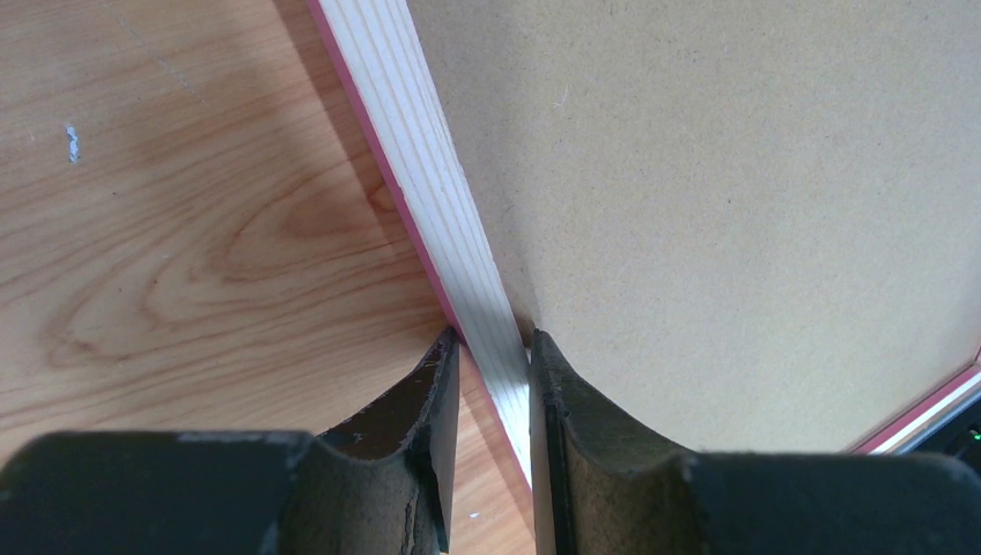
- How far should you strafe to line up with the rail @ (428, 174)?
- 15 millimetres to the left
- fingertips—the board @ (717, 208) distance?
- 85 millimetres
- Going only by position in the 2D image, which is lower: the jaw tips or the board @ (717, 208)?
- the jaw tips
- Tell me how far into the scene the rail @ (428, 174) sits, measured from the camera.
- 114 millimetres
